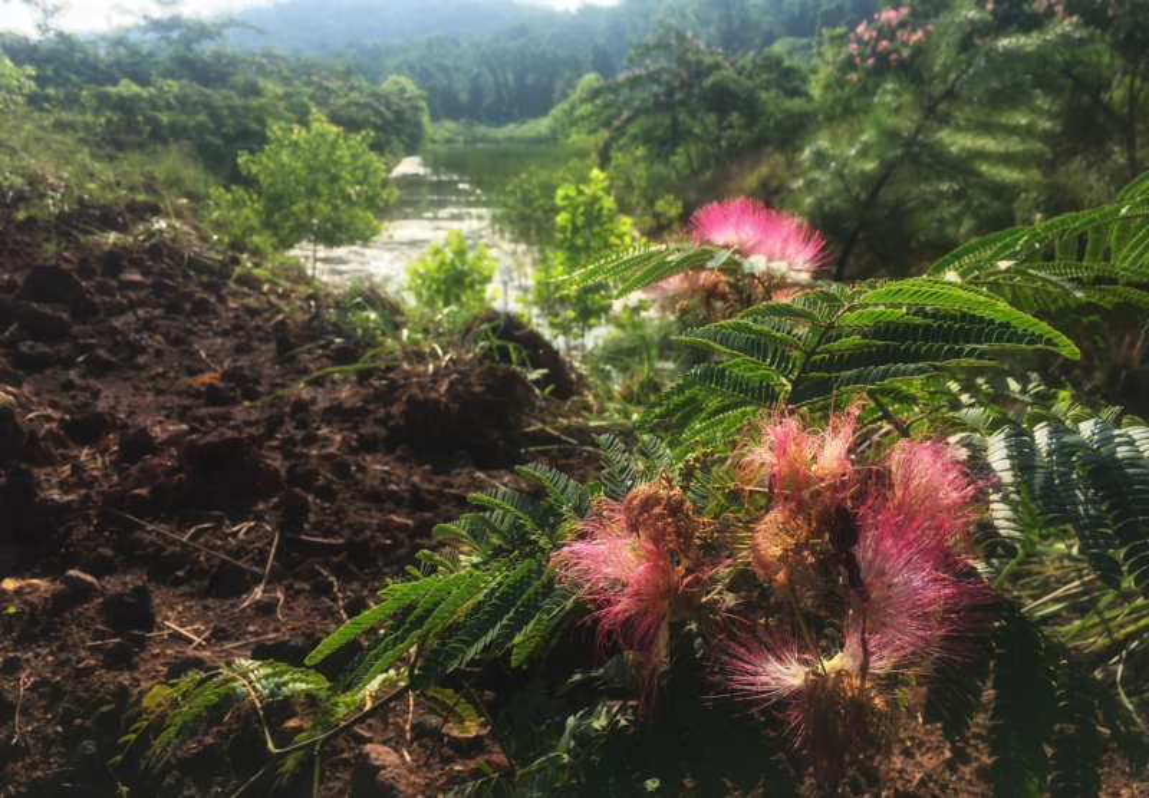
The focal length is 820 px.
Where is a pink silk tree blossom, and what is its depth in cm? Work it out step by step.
Position in the image: (760, 234)
Endpoints: (694, 214), (827, 254)
Apparent span = sqrt((827 - 694)**2 + (254 - 214)**2) = 139 px
True span ~ 5.1 cm
Depth = focal length * true span / apparent span = 820 * 5.1 / 139 = 30.1 cm
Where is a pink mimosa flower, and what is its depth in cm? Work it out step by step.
Position in the image: (638, 571)
Endpoints: (635, 488), (644, 703)
Apparent span = sqrt((644 - 635)**2 + (703 - 488)**2) = 215 px
True span ~ 5.2 cm
Depth = focal length * true span / apparent span = 820 * 5.2 / 215 = 19.8 cm
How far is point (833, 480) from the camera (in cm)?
18.6
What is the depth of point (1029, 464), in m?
0.20
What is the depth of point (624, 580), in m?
0.20
